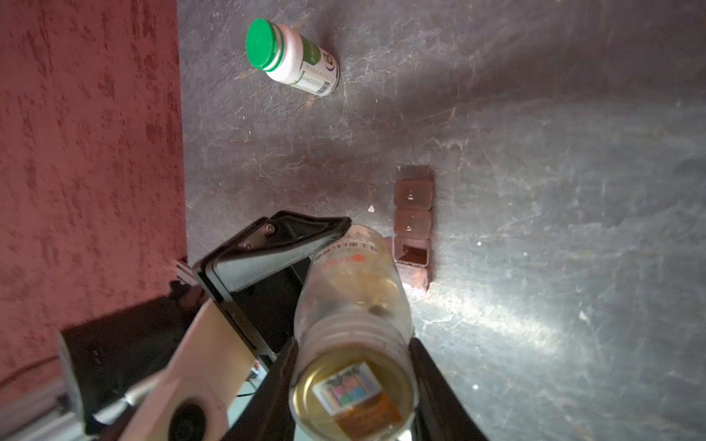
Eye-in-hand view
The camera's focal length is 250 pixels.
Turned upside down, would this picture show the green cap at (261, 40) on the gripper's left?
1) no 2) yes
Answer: 1
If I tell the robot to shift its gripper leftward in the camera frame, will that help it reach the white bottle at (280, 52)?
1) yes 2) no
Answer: 1
